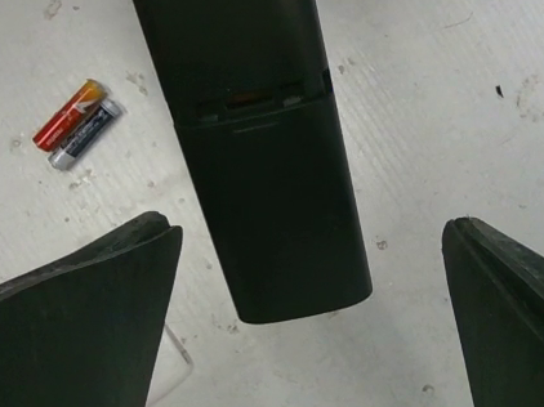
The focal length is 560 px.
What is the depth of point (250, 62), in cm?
12.4
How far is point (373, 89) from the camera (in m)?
0.296
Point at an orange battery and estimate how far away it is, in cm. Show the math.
Location: (89, 94)
Edges: (40, 148), (100, 84)
Apparent size = √((100 − 40)² + (148 − 84)²) = 88 px
Actual size ≈ 4.3 cm
Depth = focal length × actual size ÷ apparent size = 560 × 4.3 ÷ 88 = 27.4 cm
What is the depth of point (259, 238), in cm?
14.1
